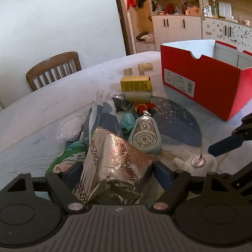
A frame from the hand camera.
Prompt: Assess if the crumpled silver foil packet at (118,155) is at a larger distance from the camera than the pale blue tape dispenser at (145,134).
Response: no

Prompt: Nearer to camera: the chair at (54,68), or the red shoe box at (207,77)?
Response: the red shoe box

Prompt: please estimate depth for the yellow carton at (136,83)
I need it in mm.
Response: 344 millimeters

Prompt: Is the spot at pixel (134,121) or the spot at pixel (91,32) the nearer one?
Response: the spot at pixel (134,121)

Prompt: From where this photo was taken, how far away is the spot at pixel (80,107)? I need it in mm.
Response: 343 millimeters

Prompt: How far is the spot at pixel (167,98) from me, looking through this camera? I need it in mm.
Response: 318 millimeters

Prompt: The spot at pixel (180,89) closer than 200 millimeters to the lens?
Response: no

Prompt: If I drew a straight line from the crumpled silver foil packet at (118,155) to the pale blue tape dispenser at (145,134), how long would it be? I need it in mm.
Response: 97 millimeters

